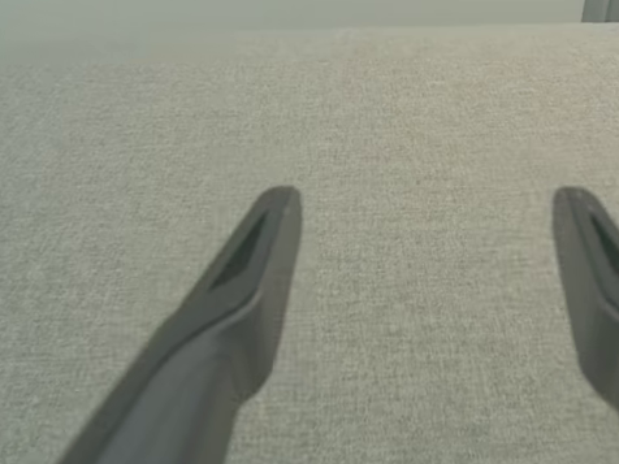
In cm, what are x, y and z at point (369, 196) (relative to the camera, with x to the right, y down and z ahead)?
(2.7, -1.6, 28.3)

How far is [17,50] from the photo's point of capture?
0.48 meters

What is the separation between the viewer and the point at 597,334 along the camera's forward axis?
8.4 centimetres

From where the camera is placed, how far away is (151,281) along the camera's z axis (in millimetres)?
261

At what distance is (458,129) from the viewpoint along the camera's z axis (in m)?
0.32

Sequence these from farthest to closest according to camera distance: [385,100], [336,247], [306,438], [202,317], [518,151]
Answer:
[385,100], [518,151], [336,247], [306,438], [202,317]

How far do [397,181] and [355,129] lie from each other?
5.0 cm

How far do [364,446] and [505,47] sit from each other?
29.2 centimetres

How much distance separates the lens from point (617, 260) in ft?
0.29

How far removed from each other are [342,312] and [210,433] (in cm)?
16.4

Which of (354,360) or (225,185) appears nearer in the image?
(354,360)

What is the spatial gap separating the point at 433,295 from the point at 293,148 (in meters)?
0.12

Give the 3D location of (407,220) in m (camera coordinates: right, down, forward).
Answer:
(0.042, -0.005, 0.270)

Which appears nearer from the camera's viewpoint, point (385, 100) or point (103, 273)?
point (103, 273)

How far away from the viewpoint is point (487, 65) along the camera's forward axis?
1.237 ft

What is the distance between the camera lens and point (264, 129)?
0.34 meters

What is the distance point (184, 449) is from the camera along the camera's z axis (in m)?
0.07

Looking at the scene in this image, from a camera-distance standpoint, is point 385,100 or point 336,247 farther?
point 385,100

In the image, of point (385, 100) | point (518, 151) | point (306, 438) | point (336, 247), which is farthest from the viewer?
point (385, 100)

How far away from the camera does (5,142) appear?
0.36 meters

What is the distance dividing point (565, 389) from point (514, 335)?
2.5 centimetres

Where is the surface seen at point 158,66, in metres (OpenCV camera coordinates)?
(-0.095, -0.106, 0.414)

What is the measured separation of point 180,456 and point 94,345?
0.18 m
